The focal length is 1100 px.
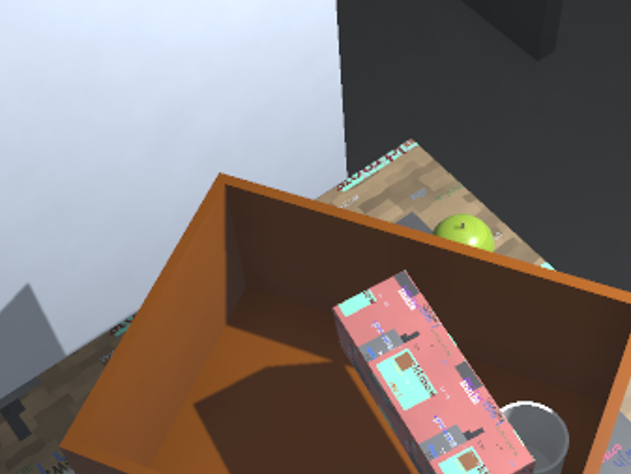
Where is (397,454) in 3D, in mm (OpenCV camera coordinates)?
(77, 204, 1021)

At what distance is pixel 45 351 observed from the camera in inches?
52.46

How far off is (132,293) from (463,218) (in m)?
0.464

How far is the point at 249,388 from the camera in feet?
3.522

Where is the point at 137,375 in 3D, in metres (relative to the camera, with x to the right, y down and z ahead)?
(-0.155, 0.120, 0.946)

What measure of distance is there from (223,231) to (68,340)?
1.301ft

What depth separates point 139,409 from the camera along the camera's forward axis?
3.181 feet

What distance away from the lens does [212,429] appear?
1.049 meters

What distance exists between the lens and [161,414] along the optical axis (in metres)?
1.023

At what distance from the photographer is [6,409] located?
1.081 metres

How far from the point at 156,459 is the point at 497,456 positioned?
1.150ft

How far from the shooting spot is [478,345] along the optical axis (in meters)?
1.053

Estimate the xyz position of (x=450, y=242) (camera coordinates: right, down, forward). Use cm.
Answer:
(11.6, 0.6, 95.7)

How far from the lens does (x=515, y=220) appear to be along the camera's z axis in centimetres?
215.6

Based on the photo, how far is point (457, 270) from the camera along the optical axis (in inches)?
38.22
